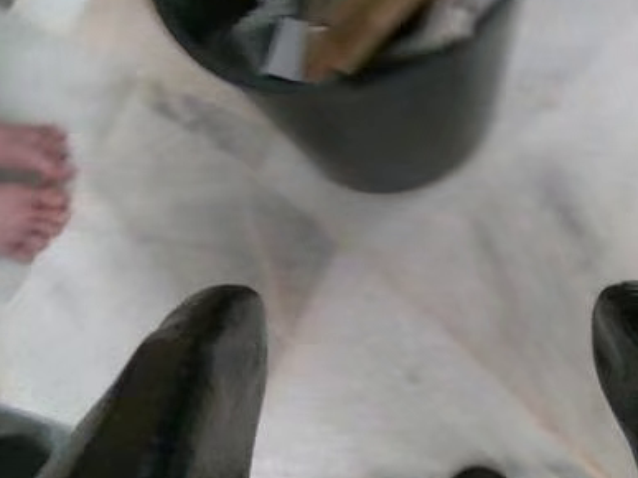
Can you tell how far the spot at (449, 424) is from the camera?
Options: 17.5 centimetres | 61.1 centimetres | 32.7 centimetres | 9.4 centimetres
61.1 centimetres
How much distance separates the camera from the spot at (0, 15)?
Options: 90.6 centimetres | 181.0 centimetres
90.6 centimetres
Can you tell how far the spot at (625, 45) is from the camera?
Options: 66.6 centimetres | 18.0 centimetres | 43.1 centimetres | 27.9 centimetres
66.6 centimetres
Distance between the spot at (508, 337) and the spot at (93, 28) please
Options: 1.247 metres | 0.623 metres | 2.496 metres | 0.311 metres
0.623 metres
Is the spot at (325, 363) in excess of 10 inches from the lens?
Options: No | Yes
Yes
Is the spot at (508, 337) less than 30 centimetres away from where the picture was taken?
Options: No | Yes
No
